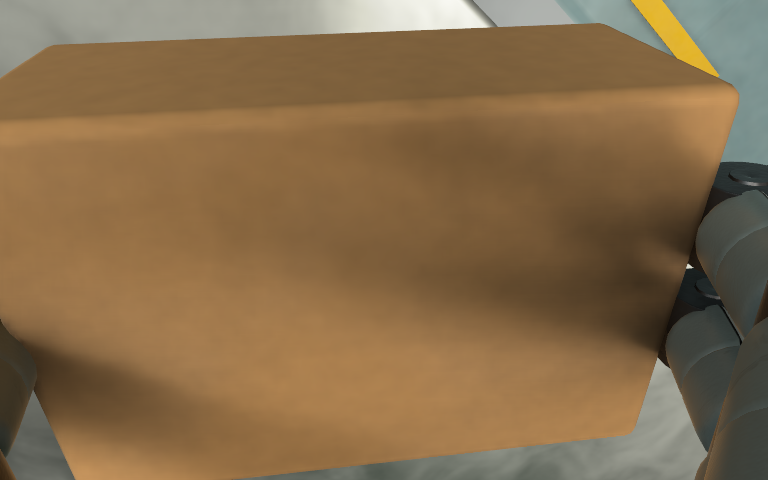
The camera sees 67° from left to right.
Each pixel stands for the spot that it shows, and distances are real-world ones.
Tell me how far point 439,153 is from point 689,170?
0.042m

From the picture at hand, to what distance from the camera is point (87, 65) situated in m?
0.102

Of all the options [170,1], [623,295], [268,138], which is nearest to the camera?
[268,138]

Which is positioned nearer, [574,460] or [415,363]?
[415,363]

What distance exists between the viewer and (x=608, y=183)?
3.67 inches

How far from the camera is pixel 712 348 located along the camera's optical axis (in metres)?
0.097

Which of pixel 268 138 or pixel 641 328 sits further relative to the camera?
pixel 641 328

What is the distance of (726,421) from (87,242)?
0.285 feet

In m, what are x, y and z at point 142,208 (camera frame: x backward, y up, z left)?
(-0.086, 0.005, 0.036)

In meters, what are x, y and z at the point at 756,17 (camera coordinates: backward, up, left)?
(-1.121, 0.431, -0.722)

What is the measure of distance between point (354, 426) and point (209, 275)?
0.147ft

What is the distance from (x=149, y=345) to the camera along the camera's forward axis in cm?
9.9

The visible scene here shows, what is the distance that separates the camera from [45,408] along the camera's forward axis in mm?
104

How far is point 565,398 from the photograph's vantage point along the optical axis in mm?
119

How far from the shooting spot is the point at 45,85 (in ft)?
0.303

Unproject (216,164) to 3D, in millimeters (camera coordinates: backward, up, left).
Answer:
(-83, 11, 24)

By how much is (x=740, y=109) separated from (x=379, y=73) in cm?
137.8

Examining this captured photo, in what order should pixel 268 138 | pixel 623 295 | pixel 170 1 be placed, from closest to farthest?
pixel 268 138 → pixel 623 295 → pixel 170 1

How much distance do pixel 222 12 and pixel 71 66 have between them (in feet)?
0.541

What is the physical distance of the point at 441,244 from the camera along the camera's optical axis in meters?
0.095

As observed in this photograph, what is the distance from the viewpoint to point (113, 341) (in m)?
0.098

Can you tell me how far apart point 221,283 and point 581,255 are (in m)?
0.061

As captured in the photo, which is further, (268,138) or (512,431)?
(512,431)
